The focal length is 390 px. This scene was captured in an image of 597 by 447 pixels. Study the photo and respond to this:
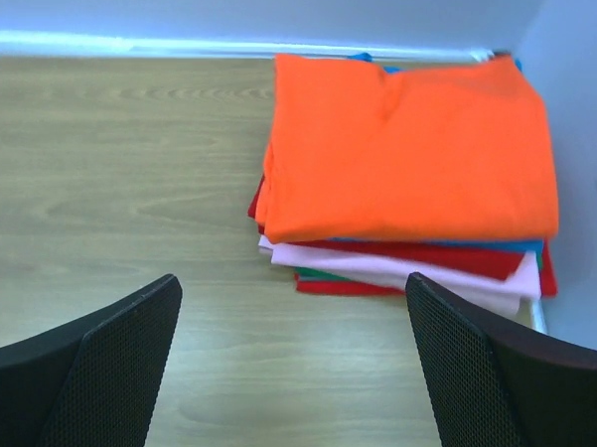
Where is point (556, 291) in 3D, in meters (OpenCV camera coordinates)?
(0.265, 0.070, 0.389)

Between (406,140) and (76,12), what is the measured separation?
487 mm

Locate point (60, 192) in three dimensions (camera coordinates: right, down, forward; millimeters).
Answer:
(-285, -37, 469)

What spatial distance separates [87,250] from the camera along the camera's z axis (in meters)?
0.440

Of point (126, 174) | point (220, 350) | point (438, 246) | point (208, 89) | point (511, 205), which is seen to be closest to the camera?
point (511, 205)

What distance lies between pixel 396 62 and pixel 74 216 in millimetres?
461

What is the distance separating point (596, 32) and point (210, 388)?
0.529 metres

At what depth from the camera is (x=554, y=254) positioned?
17.04 inches

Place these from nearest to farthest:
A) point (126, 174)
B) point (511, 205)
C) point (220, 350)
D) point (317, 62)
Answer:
point (511, 205) < point (317, 62) < point (220, 350) < point (126, 174)

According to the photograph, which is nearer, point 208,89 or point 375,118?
point 375,118

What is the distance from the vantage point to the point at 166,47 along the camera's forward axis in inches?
21.79

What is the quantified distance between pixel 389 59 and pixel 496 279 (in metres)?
0.355

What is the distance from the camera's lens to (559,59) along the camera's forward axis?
44.8cm

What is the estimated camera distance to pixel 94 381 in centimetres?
9.0

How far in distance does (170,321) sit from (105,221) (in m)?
0.365

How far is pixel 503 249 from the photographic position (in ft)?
1.051

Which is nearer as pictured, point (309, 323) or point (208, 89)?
point (309, 323)

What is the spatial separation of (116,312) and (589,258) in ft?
1.430

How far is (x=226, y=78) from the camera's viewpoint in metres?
0.531

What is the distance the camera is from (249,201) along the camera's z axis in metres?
0.462

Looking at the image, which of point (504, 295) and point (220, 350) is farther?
point (220, 350)

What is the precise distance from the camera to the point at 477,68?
366 mm

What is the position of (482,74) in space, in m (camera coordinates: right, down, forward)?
(0.172, -0.140, 0.360)
